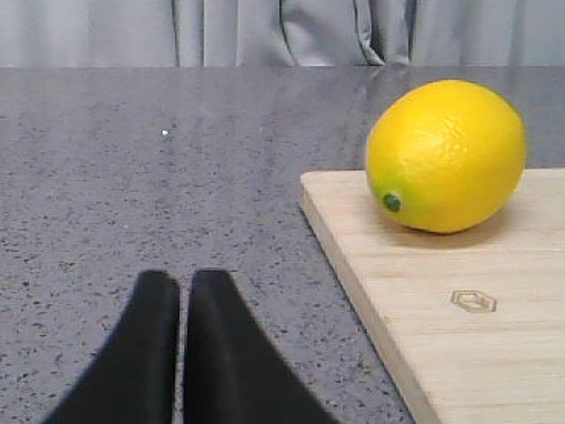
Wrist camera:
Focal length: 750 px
**Question:** To grasp the lemon at (444, 155), what opening width is needed? Round it. Reply in plain English.
**Answer:** It's about 7 centimeters across.

**Question:** Where along the depth axis is the lemon at (444, 155), counting from the camera? Round it. Reply in plain English.
**Answer:** Around 33 centimeters.

